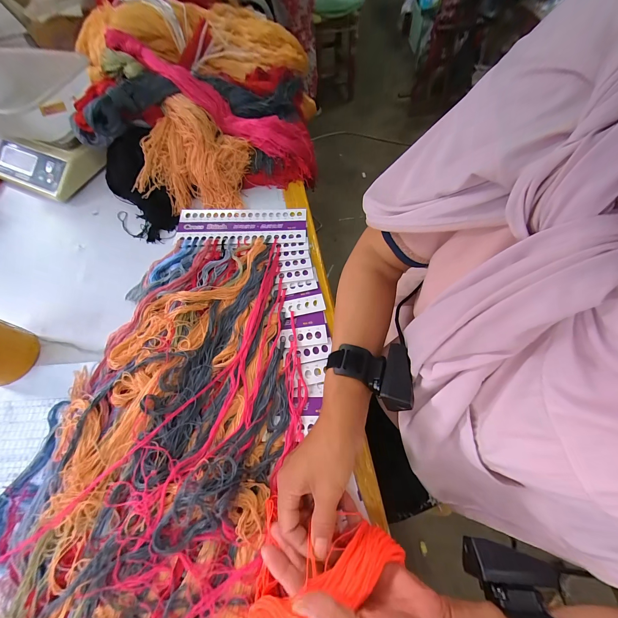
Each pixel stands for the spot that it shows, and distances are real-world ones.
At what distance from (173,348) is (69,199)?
468 millimetres

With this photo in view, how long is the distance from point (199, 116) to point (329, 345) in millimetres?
499

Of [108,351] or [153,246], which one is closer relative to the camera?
[108,351]

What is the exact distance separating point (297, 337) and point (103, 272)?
37.8 cm

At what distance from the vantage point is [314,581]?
0.233 metres

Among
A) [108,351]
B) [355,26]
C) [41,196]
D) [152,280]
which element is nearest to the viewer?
[108,351]

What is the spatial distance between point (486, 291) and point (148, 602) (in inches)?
16.34

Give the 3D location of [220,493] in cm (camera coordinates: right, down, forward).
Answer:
(-9.5, 19.7, 28.5)

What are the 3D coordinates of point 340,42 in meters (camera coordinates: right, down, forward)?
(0.186, -1.573, 1.569)

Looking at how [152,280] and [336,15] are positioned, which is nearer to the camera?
[152,280]

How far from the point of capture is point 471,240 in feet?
0.689

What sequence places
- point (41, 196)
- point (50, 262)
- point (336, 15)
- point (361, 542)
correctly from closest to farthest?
point (361, 542) < point (50, 262) < point (41, 196) < point (336, 15)

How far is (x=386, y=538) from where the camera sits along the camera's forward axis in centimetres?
26.1

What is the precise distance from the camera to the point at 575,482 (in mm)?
181

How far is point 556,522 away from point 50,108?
0.970 meters

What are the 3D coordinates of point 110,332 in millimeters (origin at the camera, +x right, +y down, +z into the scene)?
(-313, 38, 419)

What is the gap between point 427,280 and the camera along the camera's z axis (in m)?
0.271

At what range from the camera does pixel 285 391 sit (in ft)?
1.197

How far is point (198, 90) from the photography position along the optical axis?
1.780 feet

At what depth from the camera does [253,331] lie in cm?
39.7

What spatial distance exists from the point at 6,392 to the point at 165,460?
0.293m

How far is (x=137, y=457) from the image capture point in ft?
1.045

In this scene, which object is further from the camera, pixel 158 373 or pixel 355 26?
pixel 355 26
